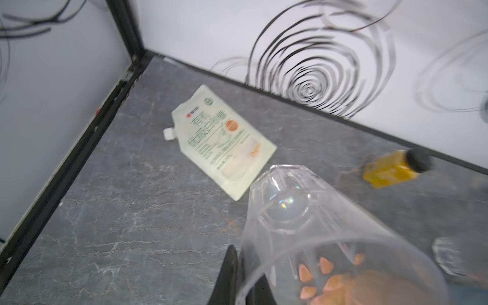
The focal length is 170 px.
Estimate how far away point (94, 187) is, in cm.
27.5
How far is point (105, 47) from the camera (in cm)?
34.8
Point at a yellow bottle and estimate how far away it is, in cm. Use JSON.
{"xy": [399, 167], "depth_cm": 31.5}
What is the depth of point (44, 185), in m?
0.300
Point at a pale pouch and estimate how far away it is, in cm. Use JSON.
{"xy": [224, 145], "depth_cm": 33.4}
